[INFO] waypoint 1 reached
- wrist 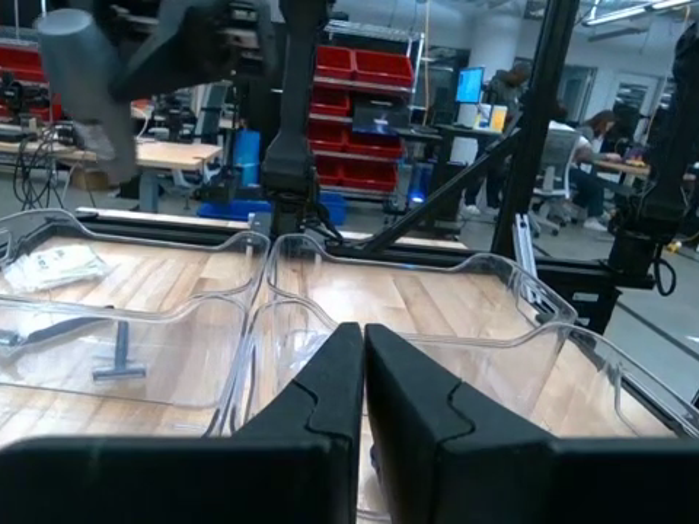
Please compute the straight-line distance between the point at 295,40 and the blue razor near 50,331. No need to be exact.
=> Close to 489 millimetres.
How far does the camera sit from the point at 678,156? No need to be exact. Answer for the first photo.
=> Its depth is about 737 millimetres.
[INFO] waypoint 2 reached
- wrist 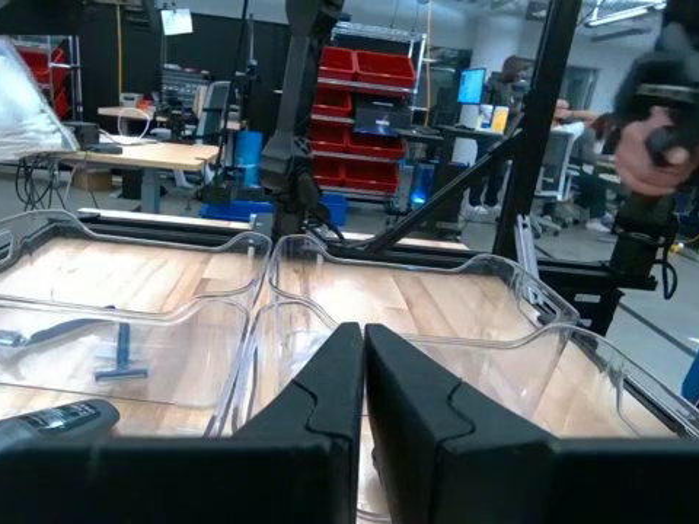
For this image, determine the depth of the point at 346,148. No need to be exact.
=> Maybe 3780 millimetres.
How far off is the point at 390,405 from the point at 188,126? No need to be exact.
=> Somewhere around 2804 millimetres.
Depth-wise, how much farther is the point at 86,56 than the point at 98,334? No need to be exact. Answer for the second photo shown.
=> Roughly 3720 millimetres farther from the camera.
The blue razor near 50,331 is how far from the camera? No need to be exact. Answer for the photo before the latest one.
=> Around 371 millimetres.
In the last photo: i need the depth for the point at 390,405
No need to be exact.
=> Somewhere near 83 millimetres.
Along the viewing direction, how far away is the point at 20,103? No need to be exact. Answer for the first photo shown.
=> Looks like 2275 millimetres.
